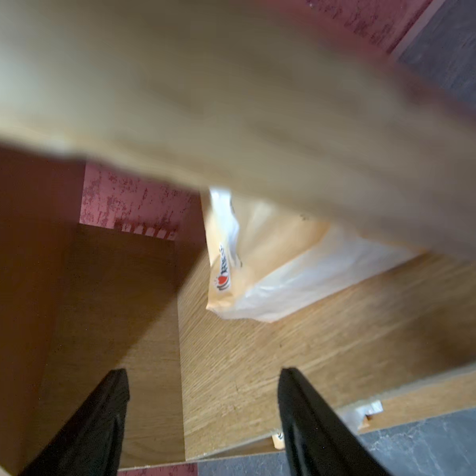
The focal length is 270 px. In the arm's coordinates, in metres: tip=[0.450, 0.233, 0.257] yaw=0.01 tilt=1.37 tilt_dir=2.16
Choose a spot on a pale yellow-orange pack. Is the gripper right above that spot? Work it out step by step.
Pale yellow-orange pack: pixel (256, 256)
Spot straight below the gripper: (354, 387)
Offset right in the image ~ 0.008 m, after correcting for the viewing angle (in raw pixels, the point is left of the landing spot)
Offset up in the image ~ 0.047 m
Image right, in the arm's axes = (cos(yaw), sin(yaw)) = (cos(0.01), sin(0.01)) = (1.000, 0.010)
Image up, in the arm's axes = (-sin(yaw), cos(yaw)) = (-0.010, 1.000)
Move = offset right * image right + offset up * image up = 0.008 * (1.000, 0.010) + 0.047 * (-0.010, 1.000) = (0.008, 0.047) m
Target = tip + move = (0.450, 0.233) + (0.008, 0.047) = (0.458, 0.280) m
Distance to move = sqrt(0.008**2 + 0.047**2) = 0.048 m
Lined up (within 0.02 m)? 0.048 >= 0.02, so no
